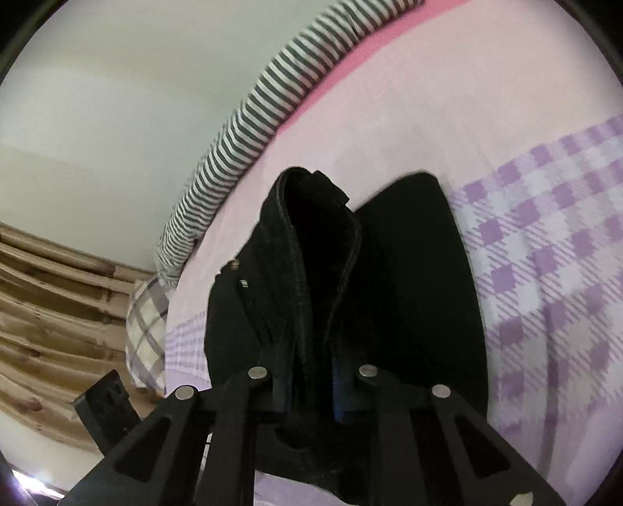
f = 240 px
From where this photo was taken, how far away is pixel (177, 204)?
[A] 79.7 cm
[B] 51.7 cm
[B]
Please estimate how far pixel (177, 204) lies from pixel (474, 239).
[A] 30.9 cm
[B] 60.0 cm
[B]
how far away is pixel (225, 220) from the camera in this shot
[A] 44.5 cm
[B] 69.0 cm
[A]
nearer the camera? pixel (152, 162) or pixel (341, 169)
[A] pixel (341, 169)
[B] pixel (152, 162)
[A]
Which one is less deep in the scene, pixel (207, 290) or pixel (474, 239)?
[A] pixel (207, 290)
[B] pixel (474, 239)
[B]
What is the distance between pixel (152, 162) and pixel (451, 229), measured point to point?
[A] 72.4 cm
[B] 48.7 cm
[A]
Depth reading at pixel (451, 229)?
[A] 2.8 cm
[B] 11.3 cm
[C] 7.1 cm
[D] 4.5 cm
[B]
